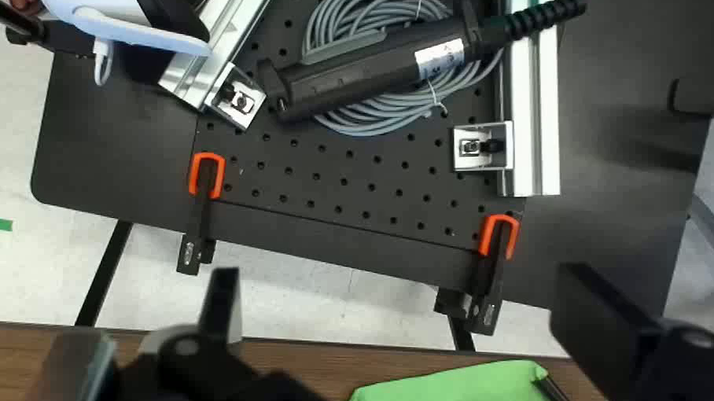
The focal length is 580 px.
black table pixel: column 113, row 152
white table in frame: no
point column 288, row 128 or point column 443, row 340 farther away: point column 443, row 340
